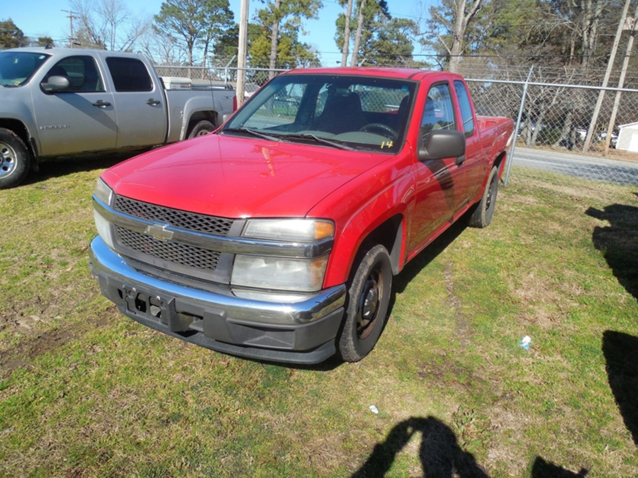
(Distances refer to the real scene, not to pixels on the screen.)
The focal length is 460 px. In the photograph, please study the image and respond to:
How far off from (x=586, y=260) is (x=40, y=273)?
549 cm

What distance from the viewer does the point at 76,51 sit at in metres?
6.71

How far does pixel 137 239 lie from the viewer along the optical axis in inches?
104

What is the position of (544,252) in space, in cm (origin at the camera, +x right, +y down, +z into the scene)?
(260, 15, 534)

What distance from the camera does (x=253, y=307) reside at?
2271mm

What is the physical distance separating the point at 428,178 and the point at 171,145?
1891mm

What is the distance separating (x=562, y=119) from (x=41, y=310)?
21824 millimetres

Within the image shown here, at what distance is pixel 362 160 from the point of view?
9.62 ft

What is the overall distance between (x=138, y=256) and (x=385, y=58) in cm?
4057

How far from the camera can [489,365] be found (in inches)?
124

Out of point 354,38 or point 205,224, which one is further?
point 354,38

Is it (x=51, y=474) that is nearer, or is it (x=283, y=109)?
(x=51, y=474)

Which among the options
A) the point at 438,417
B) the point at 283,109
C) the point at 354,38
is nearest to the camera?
the point at 438,417

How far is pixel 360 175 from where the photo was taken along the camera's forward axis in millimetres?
2682

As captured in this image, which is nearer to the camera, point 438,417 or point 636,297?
point 438,417

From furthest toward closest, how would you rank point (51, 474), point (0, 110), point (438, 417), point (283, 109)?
point (0, 110), point (283, 109), point (438, 417), point (51, 474)

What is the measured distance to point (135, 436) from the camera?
2.34 metres

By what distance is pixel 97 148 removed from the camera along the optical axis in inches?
273

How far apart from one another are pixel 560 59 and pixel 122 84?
98.3ft

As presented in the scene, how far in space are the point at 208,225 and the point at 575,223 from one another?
590cm

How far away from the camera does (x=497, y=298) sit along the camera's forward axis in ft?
13.6

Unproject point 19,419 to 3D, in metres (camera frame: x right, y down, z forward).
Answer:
(-1.54, 0.93, 2.39)

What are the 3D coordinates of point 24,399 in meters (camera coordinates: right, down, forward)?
(-1.61, 0.88, 2.53)
